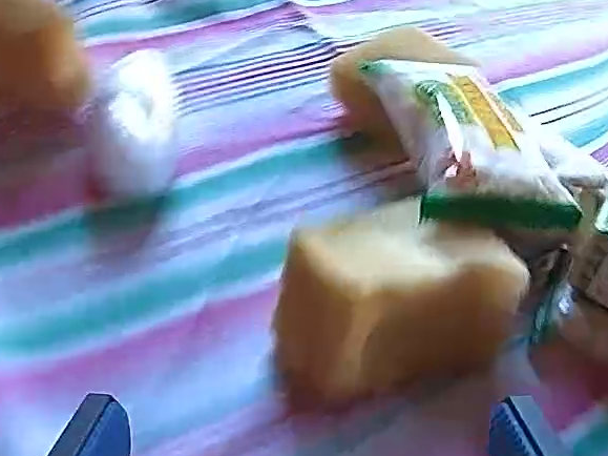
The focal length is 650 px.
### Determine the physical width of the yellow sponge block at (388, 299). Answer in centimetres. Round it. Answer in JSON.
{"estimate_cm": 6}

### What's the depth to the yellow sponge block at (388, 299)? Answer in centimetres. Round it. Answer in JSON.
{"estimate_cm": 19}

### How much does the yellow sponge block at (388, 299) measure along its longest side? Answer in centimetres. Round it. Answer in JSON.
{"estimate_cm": 8}

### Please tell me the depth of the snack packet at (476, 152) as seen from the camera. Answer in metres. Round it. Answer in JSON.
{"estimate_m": 0.22}

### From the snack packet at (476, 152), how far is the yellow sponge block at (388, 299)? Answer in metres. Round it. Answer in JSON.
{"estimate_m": 0.07}

